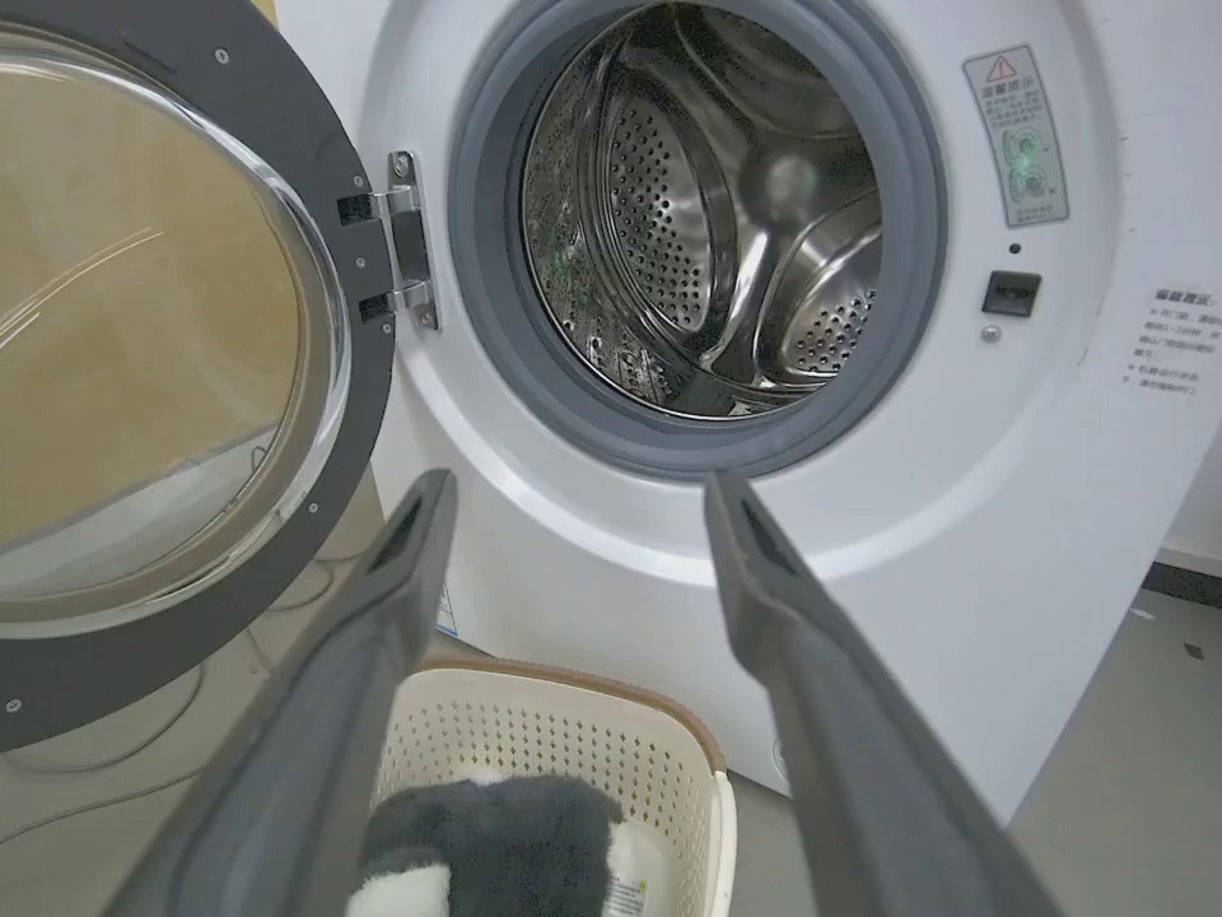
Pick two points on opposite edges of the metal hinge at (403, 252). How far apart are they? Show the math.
Physical span: about 12.6 cm
Endpoints: (390, 155), (412, 318)
Apparent span = sqrt((412 - 390)^2 + (318 - 155)^2) = 164 px
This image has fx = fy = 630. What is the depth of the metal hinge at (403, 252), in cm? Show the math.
Distance from the camera = focal length * physical span / apparent span = 630 * 12.6 / 164 = 48.4 cm
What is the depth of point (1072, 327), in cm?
29.8
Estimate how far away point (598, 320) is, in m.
0.78
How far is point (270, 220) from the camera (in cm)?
42.2
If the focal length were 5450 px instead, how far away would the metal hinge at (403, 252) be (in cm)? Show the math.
Distance from the camera = focal length * physical span / apparent span = 5450 * 12.6 / 164 = 418.7 cm
